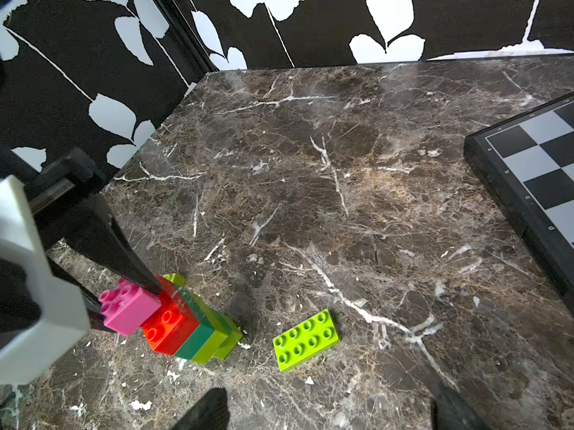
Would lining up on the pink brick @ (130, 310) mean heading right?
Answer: No
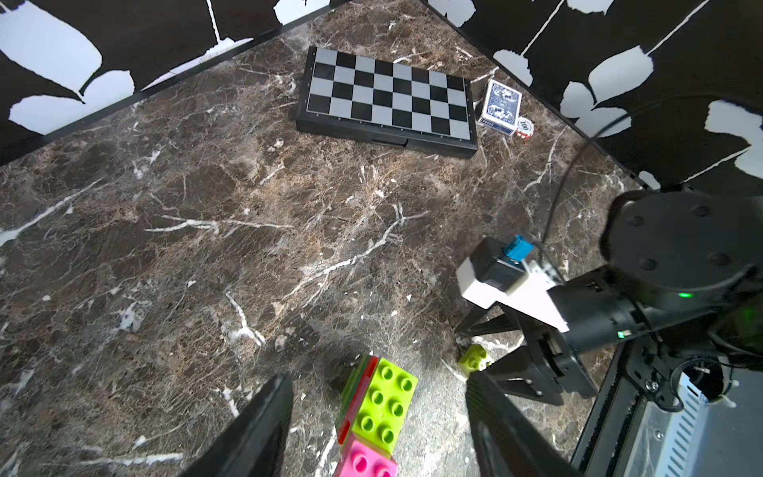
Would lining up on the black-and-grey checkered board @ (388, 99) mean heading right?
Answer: Yes
